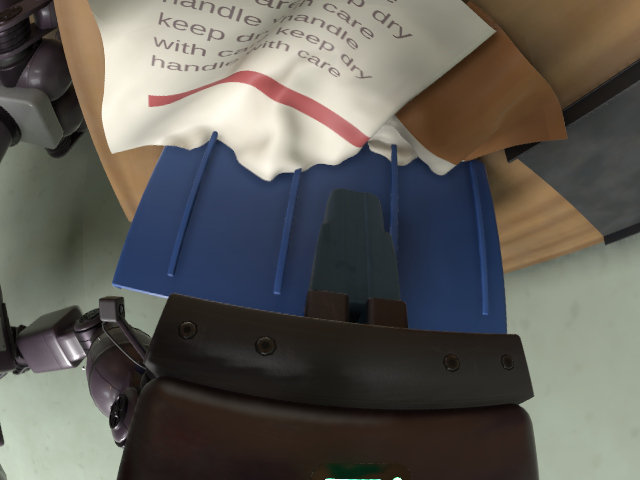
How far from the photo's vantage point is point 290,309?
14.5 centimetres

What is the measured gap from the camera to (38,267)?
66.7 centimetres

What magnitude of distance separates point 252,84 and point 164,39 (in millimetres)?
65

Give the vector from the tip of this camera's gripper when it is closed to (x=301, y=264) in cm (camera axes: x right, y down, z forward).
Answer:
(-2.1, 1.9, 2.4)

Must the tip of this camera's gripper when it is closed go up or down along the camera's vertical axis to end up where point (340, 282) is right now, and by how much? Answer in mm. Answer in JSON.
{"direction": "down", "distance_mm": 18}

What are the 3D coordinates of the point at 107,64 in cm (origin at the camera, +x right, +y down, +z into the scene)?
(-10.6, -8.7, 10.6)

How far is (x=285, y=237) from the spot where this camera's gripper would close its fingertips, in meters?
0.04

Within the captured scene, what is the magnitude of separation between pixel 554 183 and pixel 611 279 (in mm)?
216

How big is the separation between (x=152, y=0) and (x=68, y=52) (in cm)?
10.9

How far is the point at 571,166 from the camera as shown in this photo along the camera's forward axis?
173 mm

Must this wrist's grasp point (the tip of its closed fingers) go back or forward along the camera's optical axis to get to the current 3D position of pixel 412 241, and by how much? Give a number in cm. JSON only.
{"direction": "forward", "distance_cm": 3.4}

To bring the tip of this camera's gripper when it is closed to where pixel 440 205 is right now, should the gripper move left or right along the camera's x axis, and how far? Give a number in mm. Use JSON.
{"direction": "right", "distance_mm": 63}

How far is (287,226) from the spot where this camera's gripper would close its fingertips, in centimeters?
4.1

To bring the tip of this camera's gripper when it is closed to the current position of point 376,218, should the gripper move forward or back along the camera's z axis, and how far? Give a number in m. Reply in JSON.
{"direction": "back", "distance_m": 0.025}

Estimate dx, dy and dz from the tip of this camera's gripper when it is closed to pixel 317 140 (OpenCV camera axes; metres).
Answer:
(-0.013, -0.052, 0.041)

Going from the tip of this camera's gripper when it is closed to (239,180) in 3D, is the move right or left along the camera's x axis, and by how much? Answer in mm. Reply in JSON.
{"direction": "left", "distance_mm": 59}

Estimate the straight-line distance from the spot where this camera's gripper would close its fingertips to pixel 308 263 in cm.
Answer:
3.5

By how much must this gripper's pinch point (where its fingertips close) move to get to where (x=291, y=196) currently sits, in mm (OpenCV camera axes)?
(-28, -18, 35)

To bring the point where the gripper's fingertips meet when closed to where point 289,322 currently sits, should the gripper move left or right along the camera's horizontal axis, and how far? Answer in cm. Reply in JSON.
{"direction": "left", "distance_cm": 1.9}

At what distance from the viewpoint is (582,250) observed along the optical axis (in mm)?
313
